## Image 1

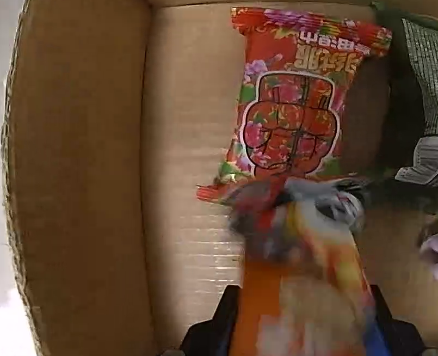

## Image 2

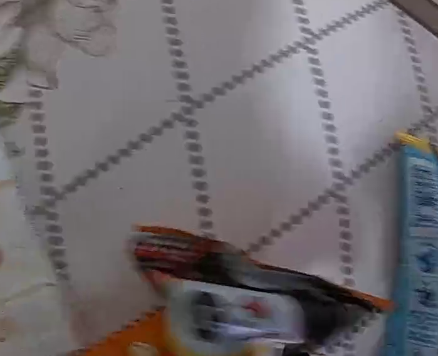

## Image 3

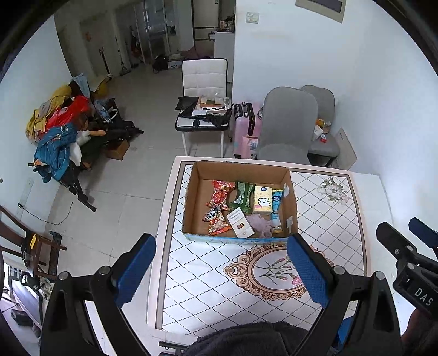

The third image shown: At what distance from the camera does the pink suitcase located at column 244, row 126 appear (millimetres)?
1225
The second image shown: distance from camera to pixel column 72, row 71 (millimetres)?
128
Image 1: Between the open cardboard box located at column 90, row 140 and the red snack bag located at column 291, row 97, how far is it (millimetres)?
96
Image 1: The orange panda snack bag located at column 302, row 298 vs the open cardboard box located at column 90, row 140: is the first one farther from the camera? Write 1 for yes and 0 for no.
0
